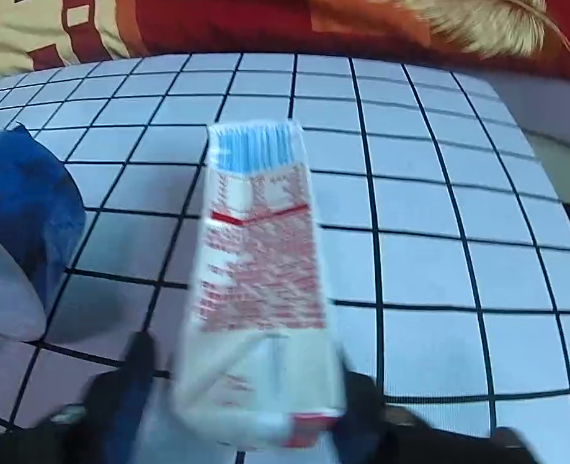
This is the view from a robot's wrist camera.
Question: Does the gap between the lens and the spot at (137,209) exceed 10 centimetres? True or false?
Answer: true

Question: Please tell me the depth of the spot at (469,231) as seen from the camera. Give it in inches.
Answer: about 6.9 inches

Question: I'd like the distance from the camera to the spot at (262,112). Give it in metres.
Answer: about 0.240 metres

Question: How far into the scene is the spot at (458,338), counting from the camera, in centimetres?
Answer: about 13.9 centimetres

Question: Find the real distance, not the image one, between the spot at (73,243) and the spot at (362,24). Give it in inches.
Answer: about 11.2 inches

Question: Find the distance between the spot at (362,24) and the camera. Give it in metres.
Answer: about 0.290 metres

